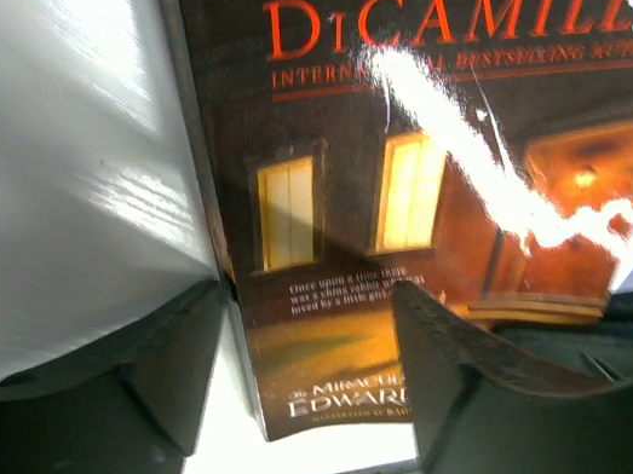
Distance of the spot at pixel column 41, row 179 from the lens?

4 inches

How far is the spot at pixel column 41, row 179 located from the spot at pixel column 147, row 225?

1 inch

Need to know if the spot at pixel column 427, row 58 is further from the camera than the spot at pixel column 568, row 333. Reply YES or NO.

NO

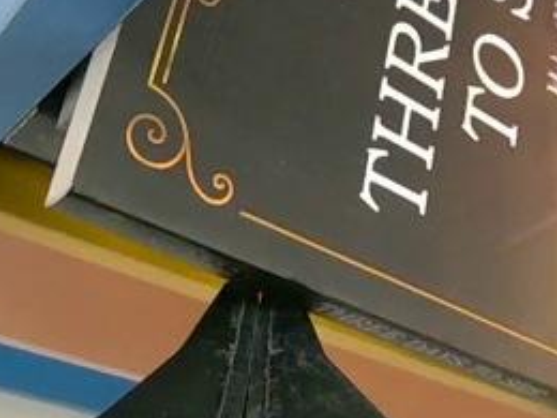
Distance of the spot at pixel column 356, row 142 from the lens?

5 inches

How far is the spot at pixel column 208, row 52 located from the spot at pixel column 356, row 142?

1 inch

Need to know if the spot at pixel column 266, row 401 is further from the camera than the spot at pixel column 208, row 52. Reply YES or NO.

NO

